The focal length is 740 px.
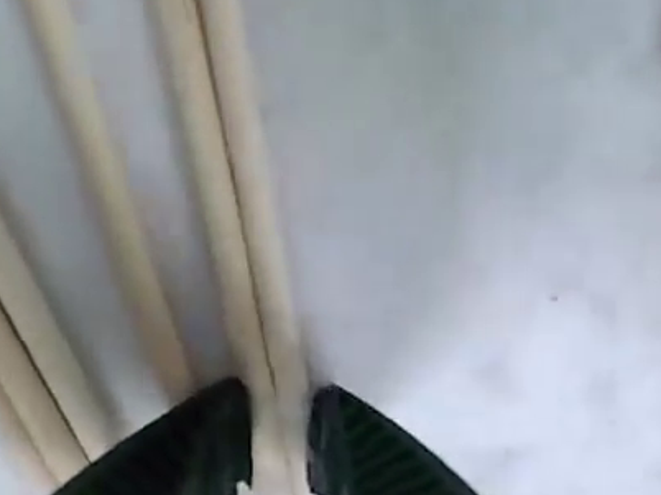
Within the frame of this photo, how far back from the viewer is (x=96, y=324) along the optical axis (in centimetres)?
12.6

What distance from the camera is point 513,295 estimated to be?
0.446 feet

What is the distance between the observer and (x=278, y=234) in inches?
4.85

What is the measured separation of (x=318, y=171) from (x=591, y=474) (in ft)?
0.277

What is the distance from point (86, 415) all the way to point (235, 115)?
0.060 meters

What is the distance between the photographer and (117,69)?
0.364 ft

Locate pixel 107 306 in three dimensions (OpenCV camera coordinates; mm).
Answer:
(-38, 10, 125)

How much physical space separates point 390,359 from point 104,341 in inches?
2.01

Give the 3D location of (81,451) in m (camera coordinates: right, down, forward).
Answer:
(-0.046, 0.037, 0.133)

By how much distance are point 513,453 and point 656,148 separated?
61 millimetres

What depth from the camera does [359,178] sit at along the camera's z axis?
123 millimetres

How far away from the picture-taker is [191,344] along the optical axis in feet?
0.426

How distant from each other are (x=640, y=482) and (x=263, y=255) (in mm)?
92

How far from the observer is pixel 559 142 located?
0.421 ft

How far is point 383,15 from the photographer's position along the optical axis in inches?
4.55

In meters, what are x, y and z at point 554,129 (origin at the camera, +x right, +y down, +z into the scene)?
(0.037, -0.019, 0.127)

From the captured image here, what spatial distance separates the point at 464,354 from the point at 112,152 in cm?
7.2

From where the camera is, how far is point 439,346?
137mm
